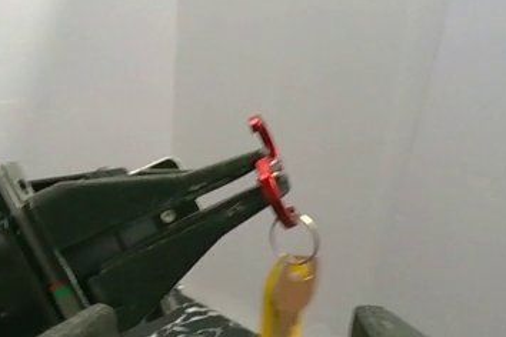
Could you estimate how far the yellow-gold keys at pixel (282, 309) is from the camera, in inches?
7.5 in
can u tell if the yellow-gold keys at pixel (282, 309) is left or right of gripper
Right
